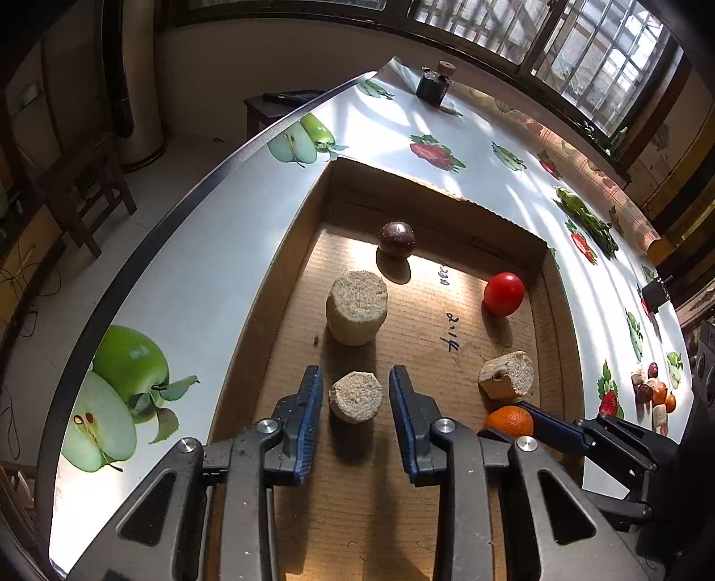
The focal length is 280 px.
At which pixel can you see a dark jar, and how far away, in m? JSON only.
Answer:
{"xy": [434, 85], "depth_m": 0.385}

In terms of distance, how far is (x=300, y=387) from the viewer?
4.08 inches

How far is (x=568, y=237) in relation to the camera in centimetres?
29.6

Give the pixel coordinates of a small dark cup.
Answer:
(655,295)

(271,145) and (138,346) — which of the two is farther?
(271,145)

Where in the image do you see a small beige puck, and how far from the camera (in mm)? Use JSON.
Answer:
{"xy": [356, 397], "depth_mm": 116}

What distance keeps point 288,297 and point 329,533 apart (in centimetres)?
13.2

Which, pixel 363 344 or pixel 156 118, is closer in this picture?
pixel 363 344

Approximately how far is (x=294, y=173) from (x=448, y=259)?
141 mm

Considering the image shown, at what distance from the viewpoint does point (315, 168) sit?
218 mm

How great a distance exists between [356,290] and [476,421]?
4.19 inches

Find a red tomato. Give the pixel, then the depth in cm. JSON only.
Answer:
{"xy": [504, 294], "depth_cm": 16.7}

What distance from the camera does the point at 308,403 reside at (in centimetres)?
9.3

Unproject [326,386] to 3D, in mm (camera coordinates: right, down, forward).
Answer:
(-15, 44, 138)

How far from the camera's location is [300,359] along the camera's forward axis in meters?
0.142

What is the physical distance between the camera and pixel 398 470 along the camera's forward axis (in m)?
0.122

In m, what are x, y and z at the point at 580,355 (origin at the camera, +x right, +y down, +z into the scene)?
(0.217, 0.052, 0.197)

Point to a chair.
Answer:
(71,210)

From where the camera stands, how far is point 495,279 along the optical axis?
173 millimetres

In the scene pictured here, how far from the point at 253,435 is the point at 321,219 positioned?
15.4 cm

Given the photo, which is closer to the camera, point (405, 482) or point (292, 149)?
point (405, 482)

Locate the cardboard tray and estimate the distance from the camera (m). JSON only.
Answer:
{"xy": [447, 210], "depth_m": 0.194}

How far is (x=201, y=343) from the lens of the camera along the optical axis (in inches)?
5.11
